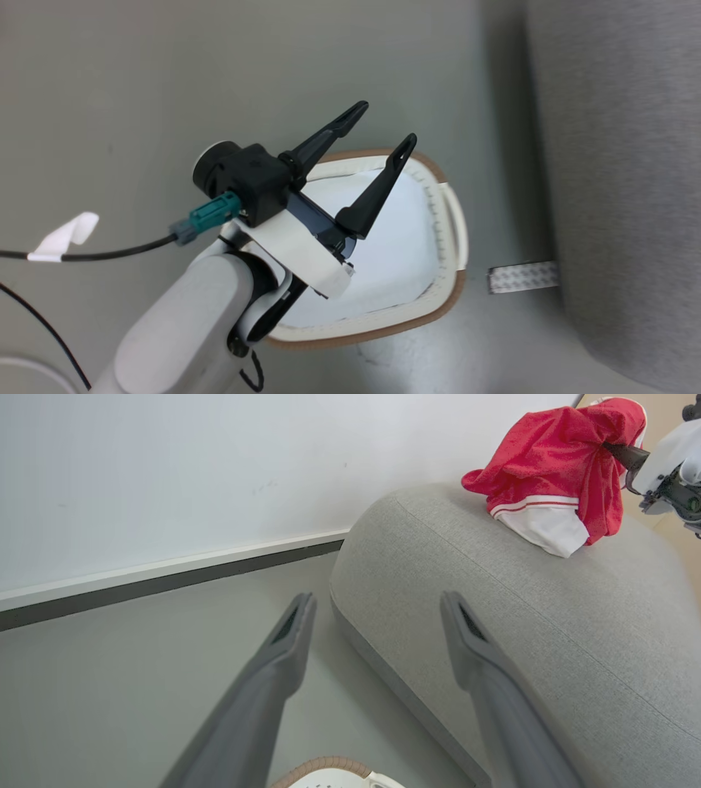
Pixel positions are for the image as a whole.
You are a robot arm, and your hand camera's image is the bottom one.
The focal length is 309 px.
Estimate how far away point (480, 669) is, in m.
0.078
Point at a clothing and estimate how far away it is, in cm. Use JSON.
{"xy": [553, 468], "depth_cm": 39.9}
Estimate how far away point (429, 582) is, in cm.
42.3
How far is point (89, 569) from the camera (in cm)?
45.9
